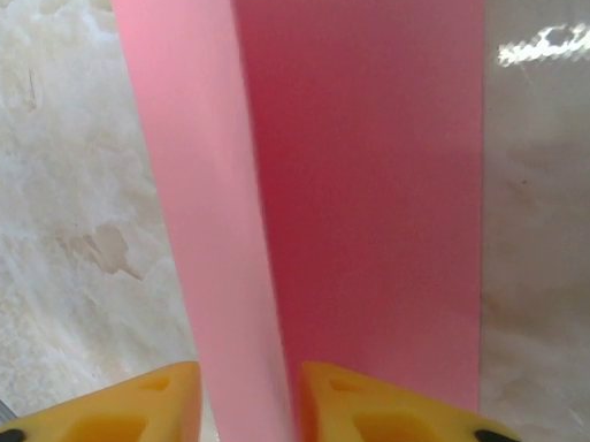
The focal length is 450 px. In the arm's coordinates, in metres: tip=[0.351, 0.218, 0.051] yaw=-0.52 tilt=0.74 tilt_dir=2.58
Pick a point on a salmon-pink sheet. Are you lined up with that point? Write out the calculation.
Salmon-pink sheet: pixel (359, 32)
Going straight down, the gripper lands at: (341, 305)
Error right in the picture ~ -0.002 m
Error up in the picture ~ 0.066 m
Picture right, in the arm's axes = (cos(yaw), sin(yaw)) = (cos(-0.52), sin(-0.52)) = (0.868, -0.497)
Picture up, in the arm's axes = (-sin(yaw), cos(yaw)) = (0.497, 0.868)
Move = error right * picture right + error up * picture up = -0.002 * (0.868, -0.497) + 0.066 * (0.497, 0.868) = (0.031, 0.058) m
Goal = tip + move = (0.351, 0.218) + (0.031, 0.058) = (0.382, 0.276) m
Length of the move = sqrt(0.031**2 + 0.058**2) = 0.066 m
Lined up (within 0.02 m)? 0.066 >= 0.02, so no
